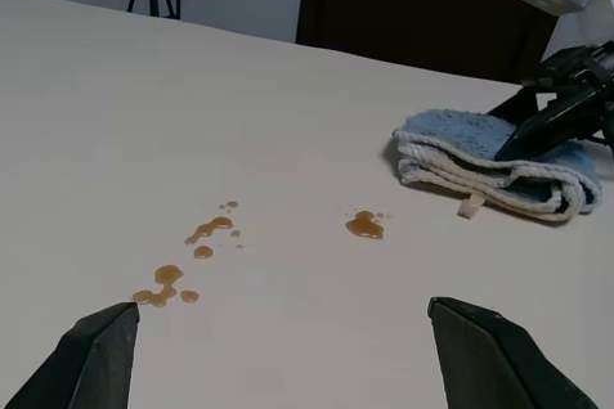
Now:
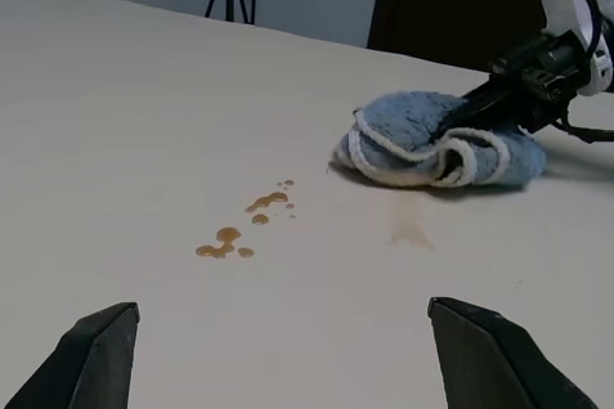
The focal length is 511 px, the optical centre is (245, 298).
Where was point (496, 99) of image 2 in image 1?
moved
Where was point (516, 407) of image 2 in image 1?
on the gripper
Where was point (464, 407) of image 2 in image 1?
on the gripper
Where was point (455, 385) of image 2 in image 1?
on the gripper
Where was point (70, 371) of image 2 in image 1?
on the gripper
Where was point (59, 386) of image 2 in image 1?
on the gripper
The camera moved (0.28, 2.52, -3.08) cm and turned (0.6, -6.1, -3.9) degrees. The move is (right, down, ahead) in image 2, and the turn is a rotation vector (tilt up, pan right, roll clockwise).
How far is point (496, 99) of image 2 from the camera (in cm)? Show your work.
Same point in image 1: it moved, so can't triangulate
Estimated depth ≈ 40.8 cm
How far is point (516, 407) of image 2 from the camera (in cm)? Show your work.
Same point in image 1: it moves with the camera, so can't triangulate
Estimated depth ≈ 8.6 cm
